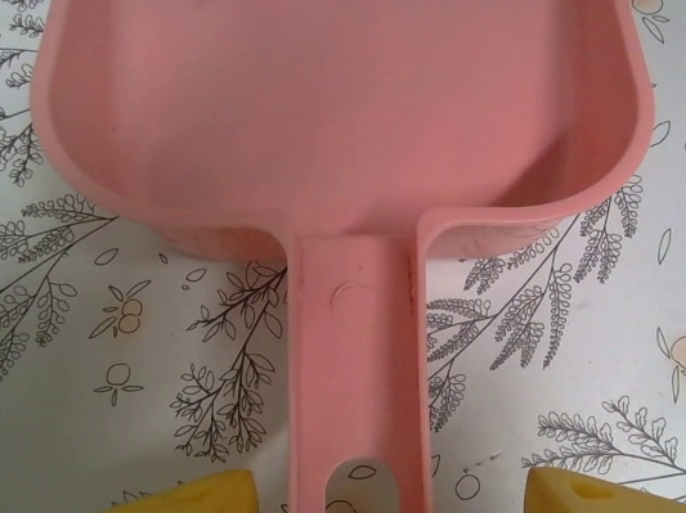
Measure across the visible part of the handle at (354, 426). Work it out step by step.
Actual size ≈ 2.6 cm
Opposite edges: (291, 426), (427, 426)
Apparent size = 427 - 291 = 136 px
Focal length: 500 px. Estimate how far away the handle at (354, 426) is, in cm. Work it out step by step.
Distance = focal length · actual size / apparent size = 500 · 2.6 / 136 = 9.6 cm
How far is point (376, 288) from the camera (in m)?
0.11
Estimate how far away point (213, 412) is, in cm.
12.3
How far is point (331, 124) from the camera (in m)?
0.14
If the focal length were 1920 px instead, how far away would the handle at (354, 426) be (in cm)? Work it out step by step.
Distance = focal length · actual size / apparent size = 1920 · 2.6 / 136 = 36.7 cm
